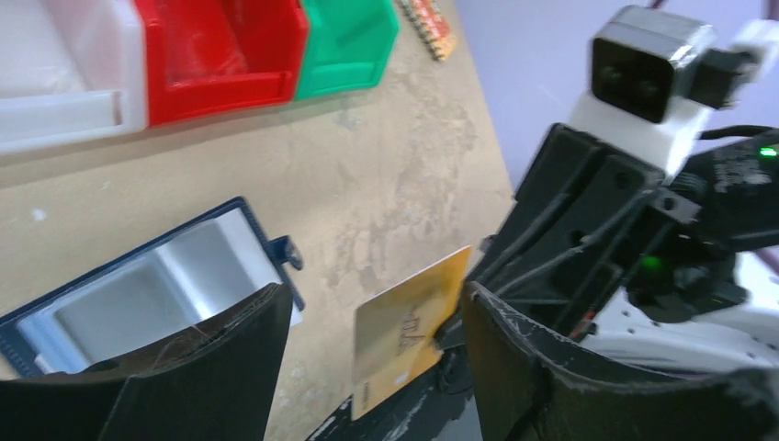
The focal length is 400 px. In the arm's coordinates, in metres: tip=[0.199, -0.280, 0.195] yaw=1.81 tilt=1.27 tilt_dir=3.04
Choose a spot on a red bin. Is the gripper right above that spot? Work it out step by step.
Red bin: pixel (225, 45)
Going straight down, the gripper lands at: (374, 291)
Offset right in the image ≈ -0.003 m
Offset up in the image ≈ 0.215 m
Image right, in the arm's axes = (cos(yaw), sin(yaw)) = (cos(1.81), sin(1.81)) = (-0.237, 0.972)
Image up, in the arm's axes = (-sin(yaw), cos(yaw)) = (-0.972, -0.237)
Move = offset right × image right + offset up × image up = -0.003 × (-0.237, 0.972) + 0.215 × (-0.972, -0.237) = (-0.208, -0.054) m
Goal = tip + move = (0.199, -0.280) + (-0.208, -0.054) = (-0.009, -0.334) m
Distance to move = √((-0.208)² + (-0.054)²) = 0.215 m
Lined up (within 0.02 m)? 0.215 ≥ 0.02, so no
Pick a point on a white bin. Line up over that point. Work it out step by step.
White bin: pixel (72, 40)
Going straight down, the gripper lands at: (374, 291)
Offset right in the image ≈ -0.095 m
Offset up in the image ≈ 0.154 m
Image right, in the arm's axes = (cos(yaw), sin(yaw)) = (cos(1.81), sin(1.81)) = (-0.237, 0.972)
Image up, in the arm's axes = (-sin(yaw), cos(yaw)) = (-0.972, -0.237)
Move = offset right × image right + offset up × image up = -0.095 × (-0.237, 0.972) + 0.154 × (-0.972, -0.237) = (-0.127, -0.129) m
Goal = tip + move = (0.199, -0.280) + (-0.127, -0.129) = (0.072, -0.409) m
Distance to move = √((-0.127)² + (-0.129)²) = 0.181 m
Lined up already (within 0.02 m)? 0.181 ≥ 0.02, so no
